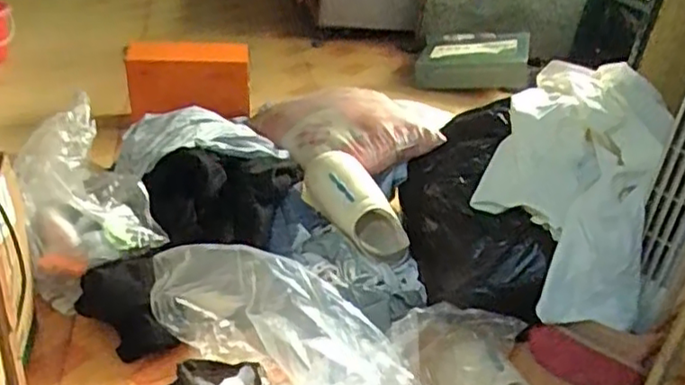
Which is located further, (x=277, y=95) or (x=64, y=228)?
(x=277, y=95)

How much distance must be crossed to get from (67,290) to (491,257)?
30.14 inches

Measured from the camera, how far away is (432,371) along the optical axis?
1.041m

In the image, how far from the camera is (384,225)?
4.075ft

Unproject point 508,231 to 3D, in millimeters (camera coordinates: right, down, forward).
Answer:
(296, 70, 1160)

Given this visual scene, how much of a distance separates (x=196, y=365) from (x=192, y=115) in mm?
476

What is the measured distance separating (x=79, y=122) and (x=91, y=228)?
185mm

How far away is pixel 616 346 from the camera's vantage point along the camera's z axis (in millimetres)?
1094

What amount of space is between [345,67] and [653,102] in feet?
3.378

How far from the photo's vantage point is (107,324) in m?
1.132

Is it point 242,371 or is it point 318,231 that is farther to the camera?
point 318,231

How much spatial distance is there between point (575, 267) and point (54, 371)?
3.101 feet

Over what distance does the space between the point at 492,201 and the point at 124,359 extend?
0.712 m

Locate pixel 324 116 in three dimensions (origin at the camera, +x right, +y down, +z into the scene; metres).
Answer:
(-0.039, -0.166, 1.421)

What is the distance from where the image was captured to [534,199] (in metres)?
1.213

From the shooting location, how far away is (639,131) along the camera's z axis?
1.173m

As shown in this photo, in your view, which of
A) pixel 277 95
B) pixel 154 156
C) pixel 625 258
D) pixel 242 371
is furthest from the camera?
pixel 277 95

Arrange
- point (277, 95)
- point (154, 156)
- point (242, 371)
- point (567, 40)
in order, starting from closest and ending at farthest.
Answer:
point (242, 371) → point (154, 156) → point (277, 95) → point (567, 40)

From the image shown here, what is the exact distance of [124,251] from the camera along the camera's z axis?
1.133 meters

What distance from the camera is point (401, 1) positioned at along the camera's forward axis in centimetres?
207.0

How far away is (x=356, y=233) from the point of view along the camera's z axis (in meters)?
1.241

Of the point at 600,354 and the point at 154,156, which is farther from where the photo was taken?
the point at 154,156

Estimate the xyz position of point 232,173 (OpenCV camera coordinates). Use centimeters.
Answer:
(-20.6, -3.6, 121.9)
